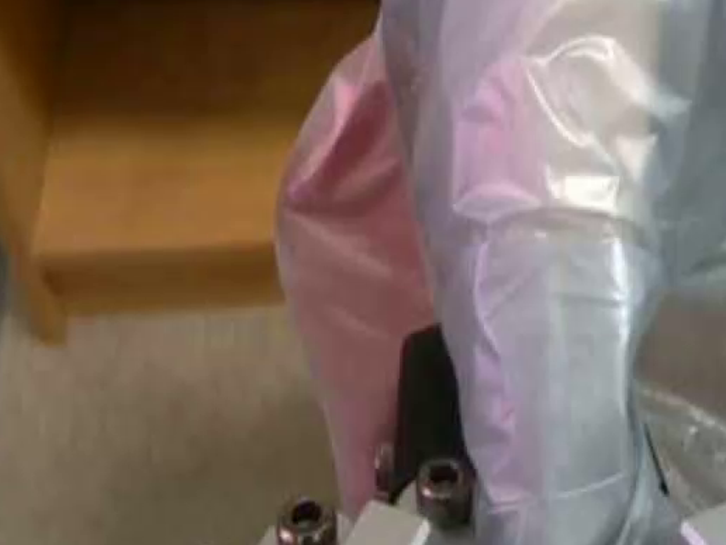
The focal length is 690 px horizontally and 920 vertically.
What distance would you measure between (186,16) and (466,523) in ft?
1.66

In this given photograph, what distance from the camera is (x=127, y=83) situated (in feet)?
1.68

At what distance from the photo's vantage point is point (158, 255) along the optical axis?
17.75 inches

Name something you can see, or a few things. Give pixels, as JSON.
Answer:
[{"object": "pink band", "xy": [356, 230]}]

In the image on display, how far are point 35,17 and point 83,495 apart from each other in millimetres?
229

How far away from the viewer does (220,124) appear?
500 mm

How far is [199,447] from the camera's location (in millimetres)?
462

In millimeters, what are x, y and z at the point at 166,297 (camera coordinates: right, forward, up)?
(-133, 494, -13)

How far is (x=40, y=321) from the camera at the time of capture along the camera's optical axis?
47.4cm

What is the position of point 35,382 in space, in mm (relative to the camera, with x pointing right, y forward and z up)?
(-213, 477, -55)

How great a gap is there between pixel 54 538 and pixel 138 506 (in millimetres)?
48

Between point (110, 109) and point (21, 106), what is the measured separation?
0.07m

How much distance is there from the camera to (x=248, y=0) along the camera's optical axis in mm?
568

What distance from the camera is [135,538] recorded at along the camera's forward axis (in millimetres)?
432

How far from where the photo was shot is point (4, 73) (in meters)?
0.41
